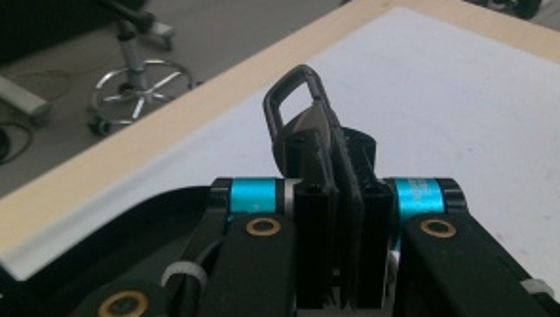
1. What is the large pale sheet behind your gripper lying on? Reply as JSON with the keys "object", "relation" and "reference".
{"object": "pale sheet", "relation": "on", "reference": "wooden table"}
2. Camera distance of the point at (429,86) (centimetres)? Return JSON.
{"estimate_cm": 43}
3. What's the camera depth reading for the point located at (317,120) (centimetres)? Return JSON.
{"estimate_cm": 11}
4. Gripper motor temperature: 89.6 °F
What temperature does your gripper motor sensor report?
My gripper motor sensor reports 89.6 °F.
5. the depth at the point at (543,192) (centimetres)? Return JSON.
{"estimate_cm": 33}
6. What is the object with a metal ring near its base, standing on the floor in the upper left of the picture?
A wheeled stool or chair
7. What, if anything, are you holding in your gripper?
I am holding a dark object with an open loop at its top between my fingers.
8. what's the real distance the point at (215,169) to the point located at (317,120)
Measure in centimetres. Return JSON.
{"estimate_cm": 25}
